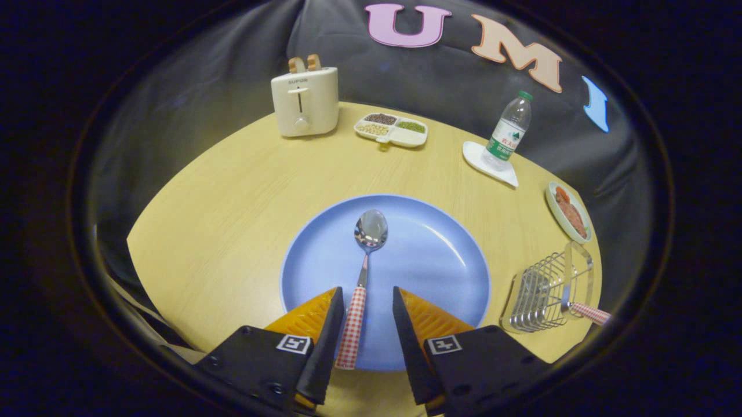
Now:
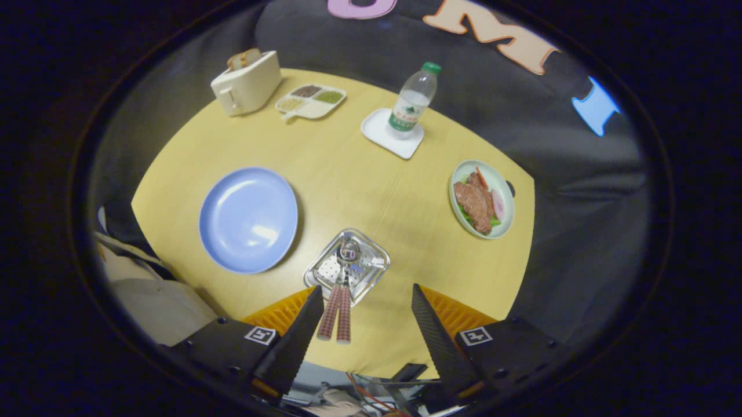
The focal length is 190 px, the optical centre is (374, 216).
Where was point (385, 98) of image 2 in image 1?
[457, 132]
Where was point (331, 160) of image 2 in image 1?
[459, 190]
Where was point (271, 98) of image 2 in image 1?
[339, 123]
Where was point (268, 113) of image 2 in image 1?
[344, 139]
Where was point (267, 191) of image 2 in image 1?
[405, 229]
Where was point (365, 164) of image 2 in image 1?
[490, 194]
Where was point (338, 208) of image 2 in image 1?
[493, 243]
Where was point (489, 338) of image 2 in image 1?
on the gripper
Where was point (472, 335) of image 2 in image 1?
on the gripper
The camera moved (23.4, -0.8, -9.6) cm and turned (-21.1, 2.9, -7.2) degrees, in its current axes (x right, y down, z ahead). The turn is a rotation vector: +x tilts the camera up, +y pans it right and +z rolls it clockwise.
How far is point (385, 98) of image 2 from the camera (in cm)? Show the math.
Match in image 1: (457, 132)
Lens distortion: too large to triangulate
Estimated depth: about 45.0 cm
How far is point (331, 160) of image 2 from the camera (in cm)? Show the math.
Match in image 1: (459, 190)
Lens distortion: too large to triangulate
Estimated depth: about 37.4 cm
